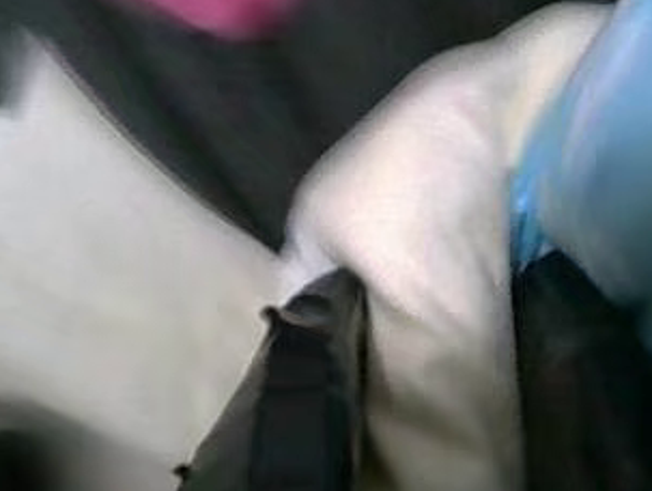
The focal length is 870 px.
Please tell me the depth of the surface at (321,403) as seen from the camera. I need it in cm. About 7.4 centimeters
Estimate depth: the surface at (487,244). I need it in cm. About 9.6 centimeters
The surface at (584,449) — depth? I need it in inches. About 2.8 inches
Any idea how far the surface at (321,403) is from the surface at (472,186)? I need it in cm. About 3.6 centimeters
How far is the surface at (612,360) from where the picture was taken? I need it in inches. About 3.0 inches
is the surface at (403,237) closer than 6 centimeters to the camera No
